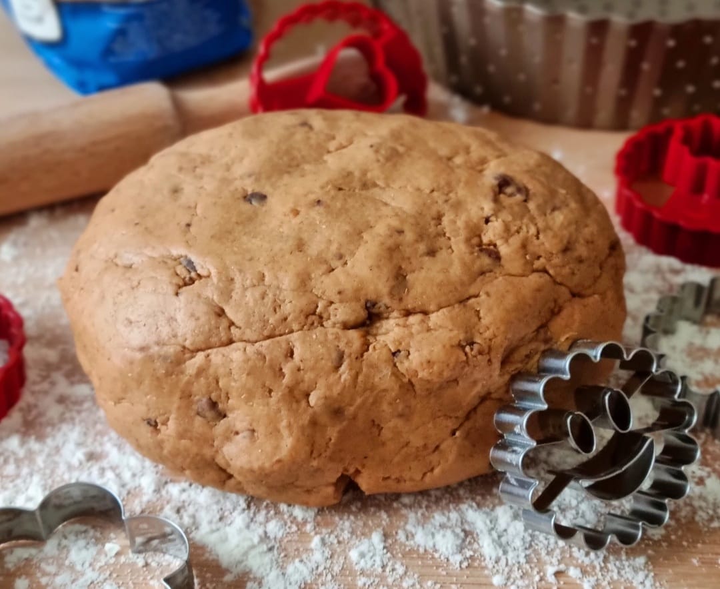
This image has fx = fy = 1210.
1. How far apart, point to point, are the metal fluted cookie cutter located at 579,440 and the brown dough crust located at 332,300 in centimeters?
My estimate is 6.6 cm.
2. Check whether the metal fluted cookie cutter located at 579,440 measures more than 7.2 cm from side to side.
Nope.
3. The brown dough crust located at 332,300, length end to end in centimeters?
Probably 13.4 cm.
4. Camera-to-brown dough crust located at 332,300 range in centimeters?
Estimated at 28.8 cm.
